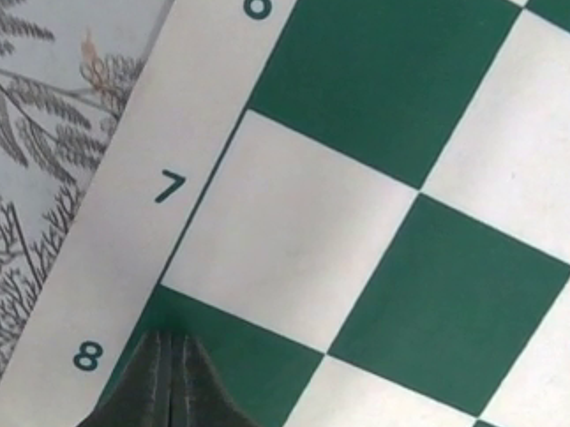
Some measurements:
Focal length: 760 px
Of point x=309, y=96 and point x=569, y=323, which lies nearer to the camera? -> Point x=309, y=96
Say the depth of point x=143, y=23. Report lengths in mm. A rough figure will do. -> Roughly 134 mm
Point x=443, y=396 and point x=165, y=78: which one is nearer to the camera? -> Point x=165, y=78
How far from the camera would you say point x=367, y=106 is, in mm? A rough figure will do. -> Roughly 144 mm
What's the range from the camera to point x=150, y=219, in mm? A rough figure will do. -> Roughly 142 mm
